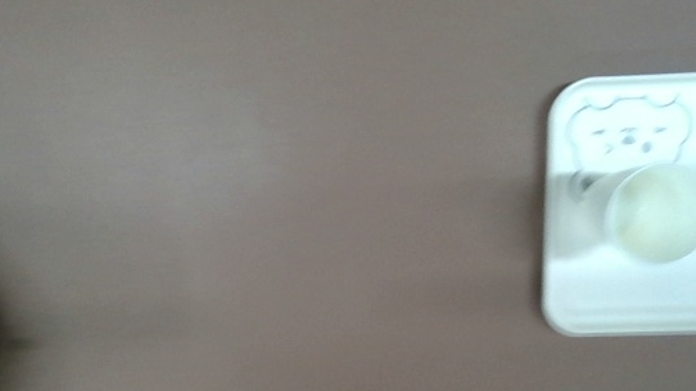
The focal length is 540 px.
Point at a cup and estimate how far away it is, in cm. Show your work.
Pixel: (653, 211)
Edge pixels: (641, 166), (665, 262)
Apparent size = √((665 − 641)² + (262 − 166)²) = 99 px
Real size ≈ 8.3 cm
Distance from the camera = focal length × real size ÷ apparent size = 540 × 8.3 ÷ 99 = 45.3 cm
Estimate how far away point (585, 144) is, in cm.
46.6
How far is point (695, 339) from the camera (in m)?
0.496
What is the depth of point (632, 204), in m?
0.453
